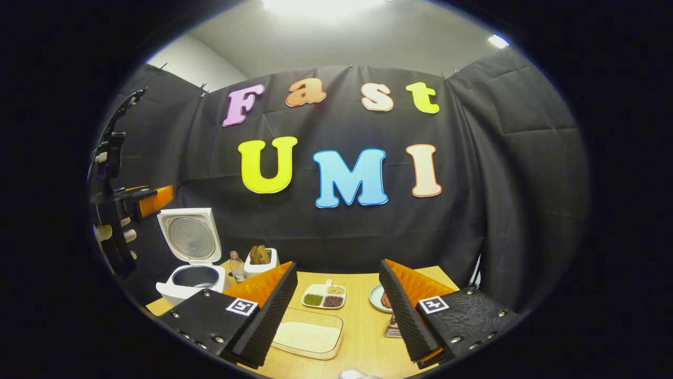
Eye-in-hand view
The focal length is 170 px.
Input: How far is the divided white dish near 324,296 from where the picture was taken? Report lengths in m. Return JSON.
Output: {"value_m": 0.506}
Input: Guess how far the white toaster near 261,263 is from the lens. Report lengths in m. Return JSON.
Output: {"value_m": 0.513}
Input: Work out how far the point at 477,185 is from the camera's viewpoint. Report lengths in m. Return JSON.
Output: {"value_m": 0.680}
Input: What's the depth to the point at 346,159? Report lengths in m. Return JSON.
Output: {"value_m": 0.772}
